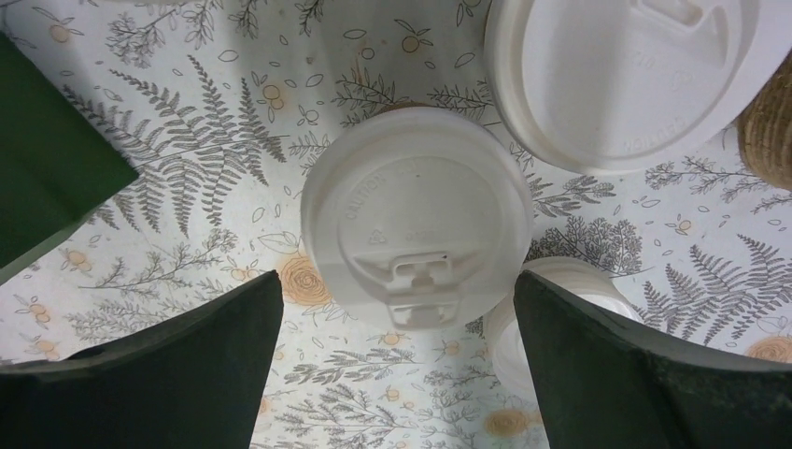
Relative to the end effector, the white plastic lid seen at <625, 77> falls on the right.
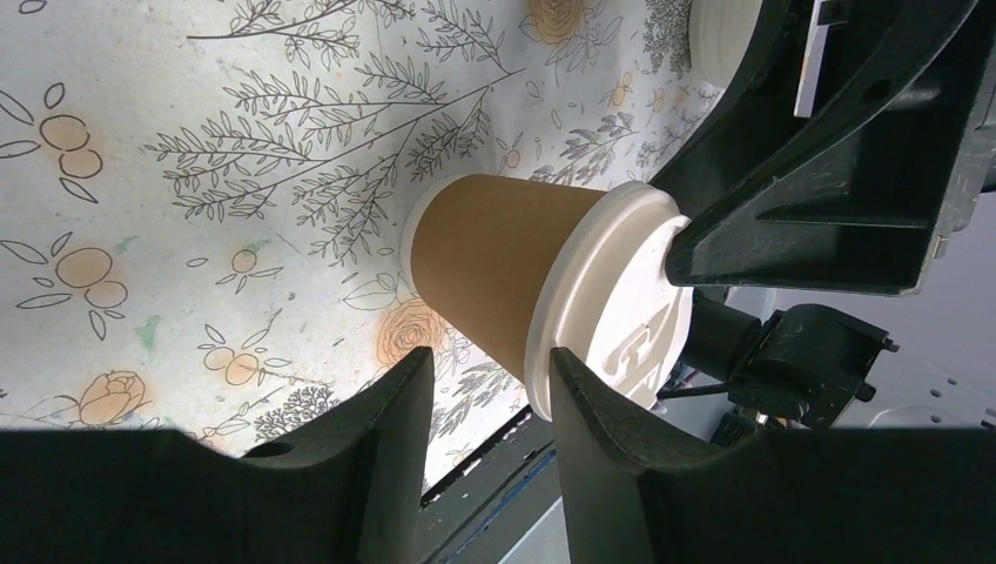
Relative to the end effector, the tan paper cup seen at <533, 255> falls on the right.
